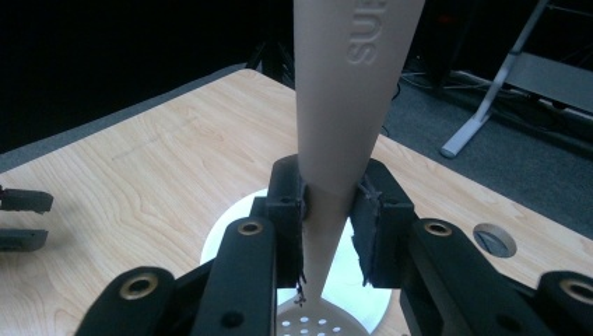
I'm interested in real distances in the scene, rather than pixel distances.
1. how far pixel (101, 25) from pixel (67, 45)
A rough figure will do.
14 cm
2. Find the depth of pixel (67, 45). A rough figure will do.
109 cm
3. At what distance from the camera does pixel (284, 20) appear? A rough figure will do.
149 cm
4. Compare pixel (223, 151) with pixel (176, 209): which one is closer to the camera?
Pixel (176, 209)
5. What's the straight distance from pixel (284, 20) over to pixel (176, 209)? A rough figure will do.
135 cm
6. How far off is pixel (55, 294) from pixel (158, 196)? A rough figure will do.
15 cm
